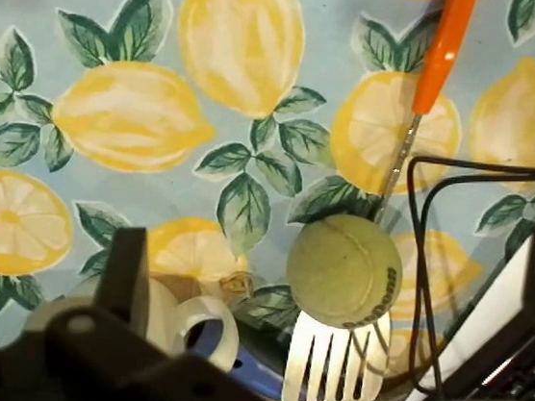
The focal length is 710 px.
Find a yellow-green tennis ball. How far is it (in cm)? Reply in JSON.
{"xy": [343, 269], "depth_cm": 38.4}
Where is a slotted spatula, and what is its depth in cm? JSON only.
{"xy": [338, 362], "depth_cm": 45.5}
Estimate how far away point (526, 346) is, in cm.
44.7
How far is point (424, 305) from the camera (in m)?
0.465
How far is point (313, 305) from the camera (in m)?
0.396
